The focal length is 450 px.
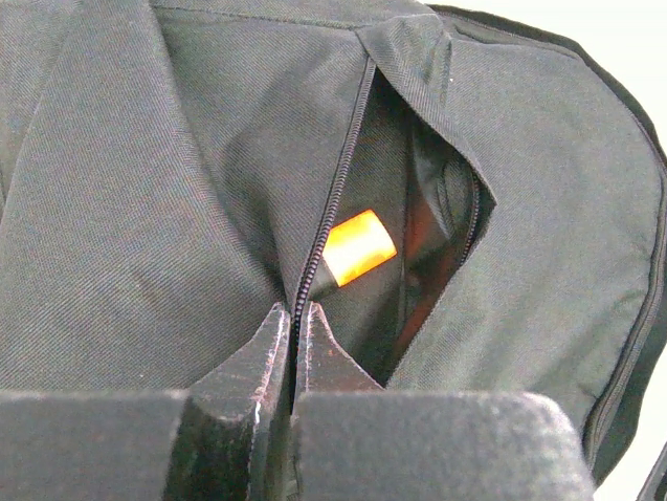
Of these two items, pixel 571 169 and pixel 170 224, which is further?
pixel 571 169

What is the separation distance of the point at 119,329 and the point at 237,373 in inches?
3.27

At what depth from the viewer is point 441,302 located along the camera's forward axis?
0.21 m

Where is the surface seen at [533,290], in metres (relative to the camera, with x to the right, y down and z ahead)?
(0.110, 0.022, 0.252)

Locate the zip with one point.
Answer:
[336, 188]

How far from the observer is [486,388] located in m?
0.23

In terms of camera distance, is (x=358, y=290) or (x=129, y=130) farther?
(x=358, y=290)

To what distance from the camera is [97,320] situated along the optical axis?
0.15 metres

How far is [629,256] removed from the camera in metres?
0.29

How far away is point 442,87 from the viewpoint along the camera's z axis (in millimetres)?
229

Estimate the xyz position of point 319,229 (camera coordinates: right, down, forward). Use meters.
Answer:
(-0.005, -0.007, 0.153)

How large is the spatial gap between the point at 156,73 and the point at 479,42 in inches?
7.28

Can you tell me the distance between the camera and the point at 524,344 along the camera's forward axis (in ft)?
0.82

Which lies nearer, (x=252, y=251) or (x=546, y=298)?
(x=252, y=251)

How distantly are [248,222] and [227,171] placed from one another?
0.03 meters

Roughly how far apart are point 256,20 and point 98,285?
0.444 feet

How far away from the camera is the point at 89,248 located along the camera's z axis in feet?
0.50

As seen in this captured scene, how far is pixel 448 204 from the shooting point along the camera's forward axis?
8.72 inches
